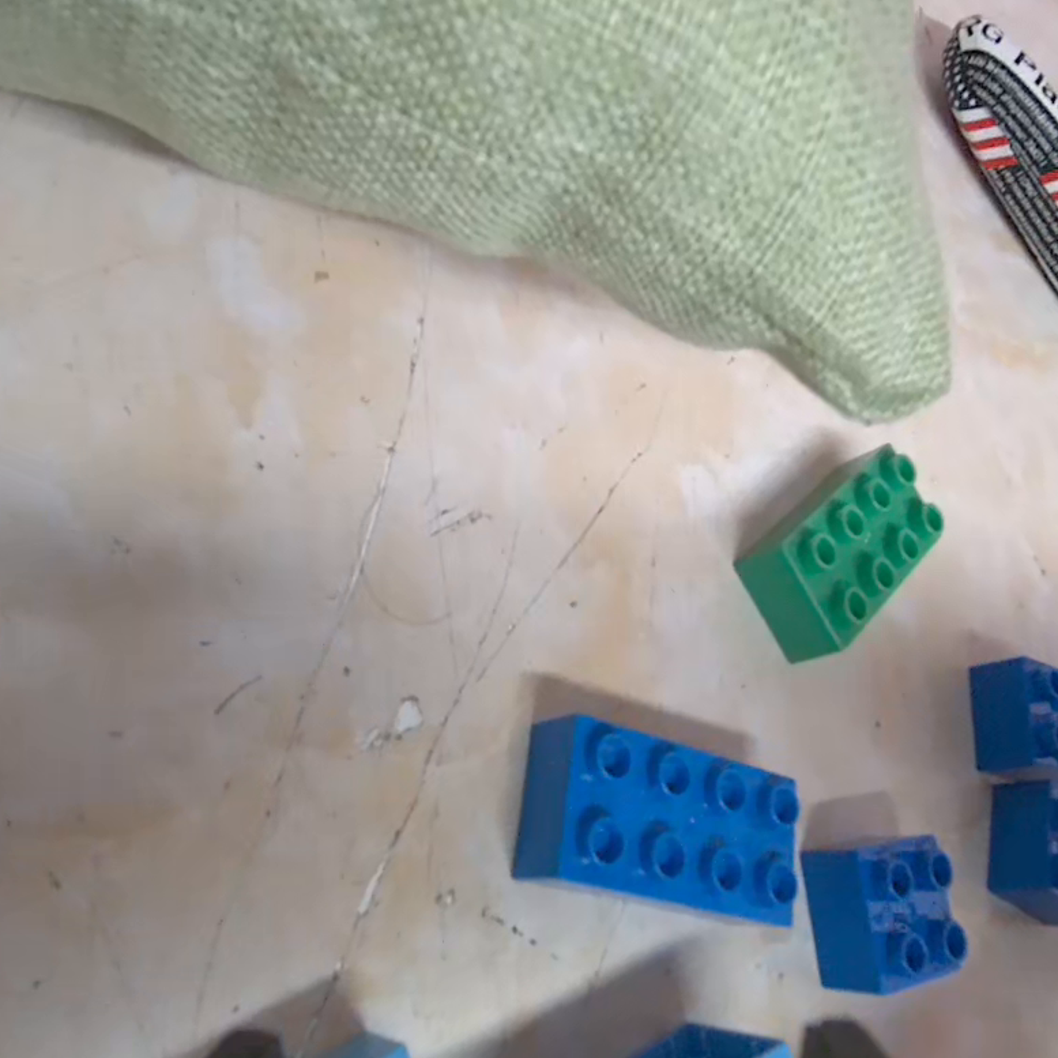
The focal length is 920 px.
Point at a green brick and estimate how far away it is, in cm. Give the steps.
Pixel: (828, 565)
Endpoints: (799, 505), (887, 600)
Size in pixels = sqrt((887 - 799)^2 + (600 - 505)^2) = 129 px
Actual size ≈ 3.4 cm
Depth = focal length * actual size / size in pixels = 920 * 3.4 / 129 = 24.2 cm
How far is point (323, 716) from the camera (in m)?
0.183
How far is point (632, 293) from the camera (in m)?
0.156
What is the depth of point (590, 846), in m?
0.182
